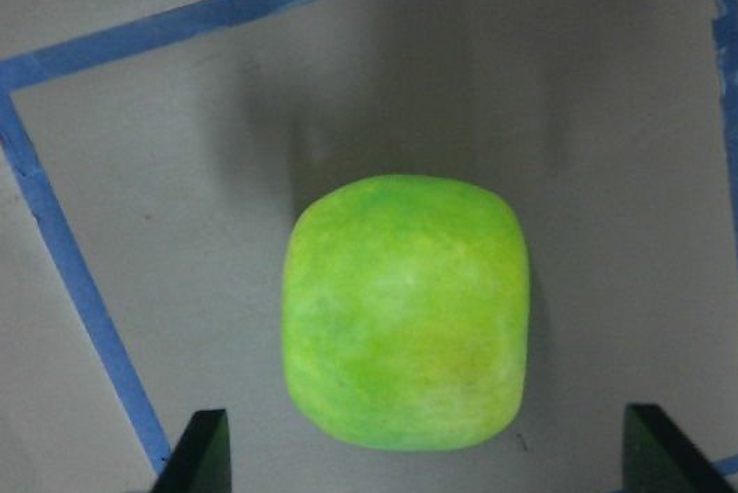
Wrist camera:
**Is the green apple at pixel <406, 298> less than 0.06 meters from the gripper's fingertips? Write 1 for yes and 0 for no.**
1

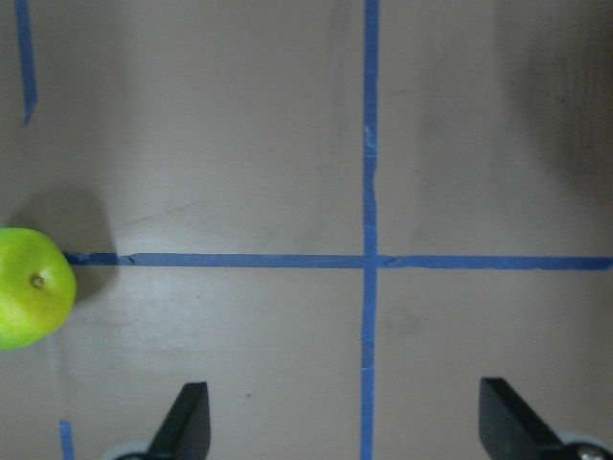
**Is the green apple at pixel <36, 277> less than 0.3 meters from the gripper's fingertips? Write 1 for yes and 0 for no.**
1

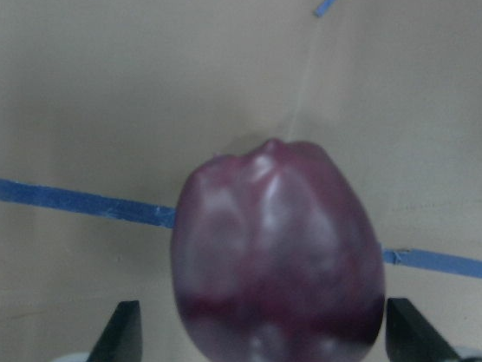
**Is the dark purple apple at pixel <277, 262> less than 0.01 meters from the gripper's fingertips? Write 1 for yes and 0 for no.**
0

